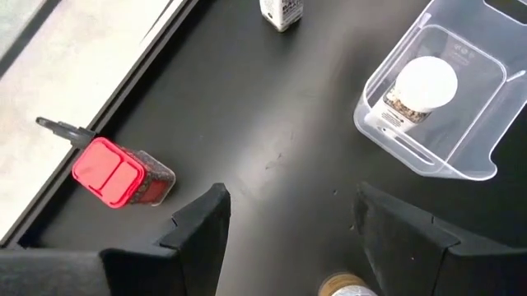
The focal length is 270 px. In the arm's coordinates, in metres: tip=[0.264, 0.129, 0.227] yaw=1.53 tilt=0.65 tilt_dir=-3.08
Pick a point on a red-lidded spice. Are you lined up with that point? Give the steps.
Red-lidded spice: at (119, 172)
Where the gripper would land if lowered straight down: (290, 220)
Gap right in the image ≈ -0.170 m
Gap up in the image ≈ 0.043 m
Image right, in the arm's axes = (cos(yaw), sin(yaw)) = (cos(1.53), sin(1.53)) = (0.041, 0.999)
Image up, in the arm's axes = (-sin(yaw), cos(yaw)) = (-0.999, 0.041)
Move = gap right · image right + gap up · image up = -0.170 · (0.041, 0.999) + 0.043 · (-0.999, 0.041) = (-0.050, -0.168) m
Goal = tip + move = (0.264, 0.129) + (-0.050, -0.168) = (0.214, -0.039) m
Length of the move = √((-0.050)² + (-0.168)²) = 0.175 m
Lined up (within 0.02 m)? 0.175 ≥ 0.02, so no
